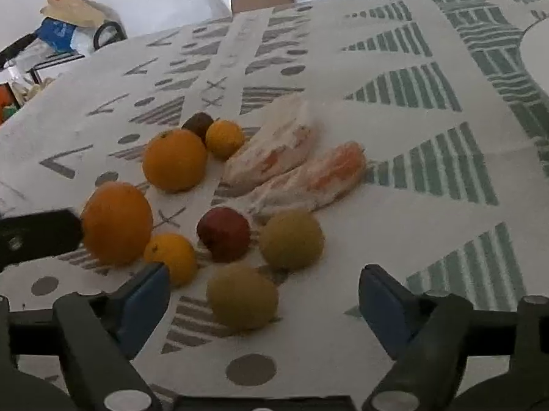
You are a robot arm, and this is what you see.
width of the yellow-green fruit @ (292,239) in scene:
1.1 in.
